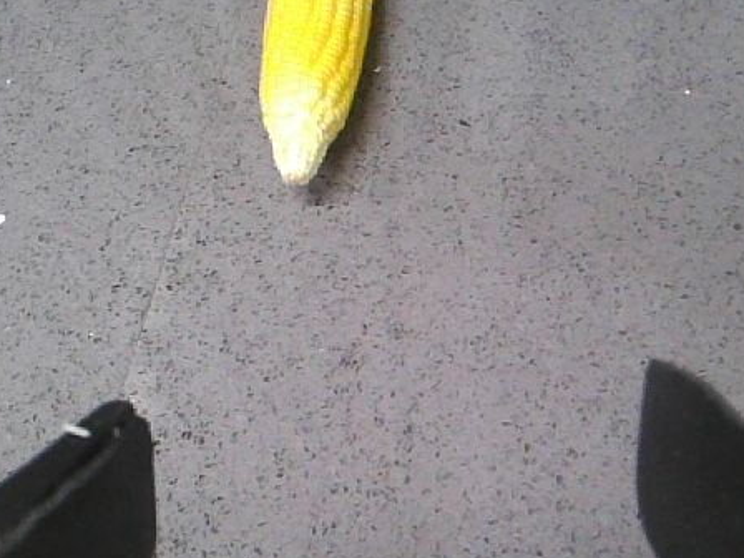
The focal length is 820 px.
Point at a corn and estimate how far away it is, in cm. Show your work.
Position in the image: (319, 32)
Endpoints: (264, 28), (367, 46)
Size in the image = sqrt((367 - 264)^2 + (46 - 28)^2) = 105 px
Real size ≈ 4.8 cm
Distance = focal length * real size / size in the image = 820 * 4.8 / 105 = 37.5 cm
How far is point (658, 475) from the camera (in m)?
0.11
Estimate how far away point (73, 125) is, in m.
0.39
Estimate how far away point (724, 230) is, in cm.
33.6
